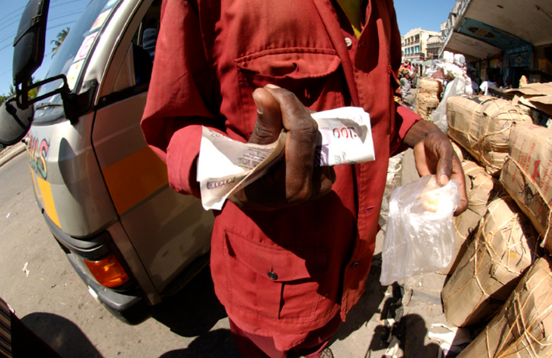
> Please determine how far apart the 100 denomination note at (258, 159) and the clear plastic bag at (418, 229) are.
~9.9 in
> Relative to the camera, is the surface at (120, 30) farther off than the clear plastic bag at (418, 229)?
yes
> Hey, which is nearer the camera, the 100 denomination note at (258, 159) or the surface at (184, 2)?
the 100 denomination note at (258, 159)
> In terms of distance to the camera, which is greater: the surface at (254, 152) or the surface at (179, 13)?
the surface at (179, 13)
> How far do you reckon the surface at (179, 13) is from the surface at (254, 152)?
~6.6 in
